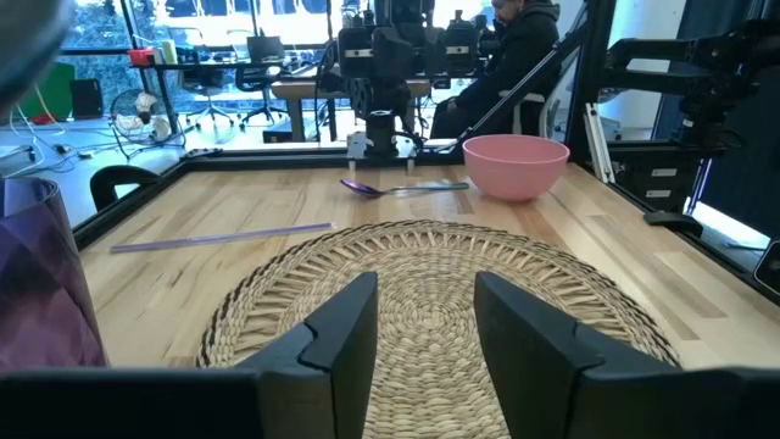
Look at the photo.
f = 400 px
hand-cam up/down offset from the tool axis to the purple cup (mm) ... 84 down
L/R offset from the gripper to the purple cup (mm) ... 209 left
the purple cup depth from viewpoint (mm) ... 227
